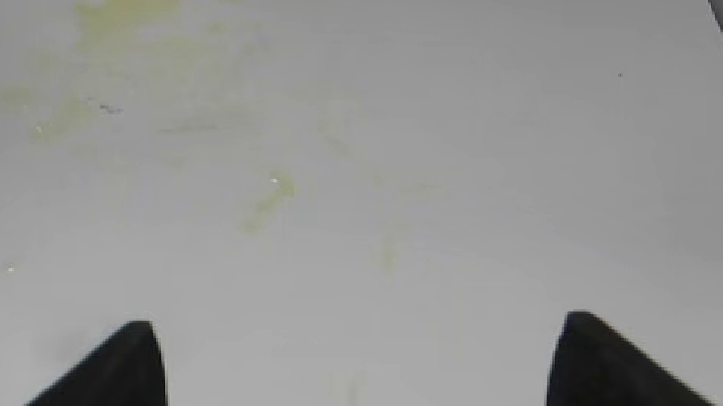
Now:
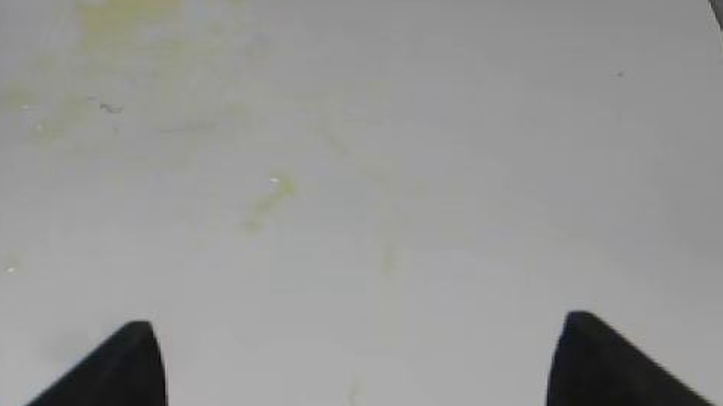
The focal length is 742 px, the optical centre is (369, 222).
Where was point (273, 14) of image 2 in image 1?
[273, 14]
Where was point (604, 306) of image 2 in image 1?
[602, 306]
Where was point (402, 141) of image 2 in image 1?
[401, 142]
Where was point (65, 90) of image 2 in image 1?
[65, 90]
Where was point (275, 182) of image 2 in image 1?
[274, 182]
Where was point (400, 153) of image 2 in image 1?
[400, 154]
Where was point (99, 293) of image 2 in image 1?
[98, 293]
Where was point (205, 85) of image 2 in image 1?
[204, 85]
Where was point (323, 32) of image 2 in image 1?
[323, 33]
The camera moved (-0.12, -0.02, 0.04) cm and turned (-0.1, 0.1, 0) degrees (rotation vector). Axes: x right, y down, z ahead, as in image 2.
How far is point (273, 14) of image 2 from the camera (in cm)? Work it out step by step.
In image 1: (273, 14)
Lens distortion: small
Without the rotation = (273, 14) rotated by (0.1, -0.1, 0) degrees = (272, 13)
Parallax in x = 272 - 273 = -1 px, too small to triangulate
Depth by eye: about 50.1 cm
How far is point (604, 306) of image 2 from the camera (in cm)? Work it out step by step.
In image 1: (602, 306)
Lens distortion: small
Without the rotation = (602, 306) rotated by (0.1, -0.1, 0) degrees = (601, 305)
Parallax in x = 601 - 604 = -3 px, too small to triangulate
Depth by eye: about 37.6 cm
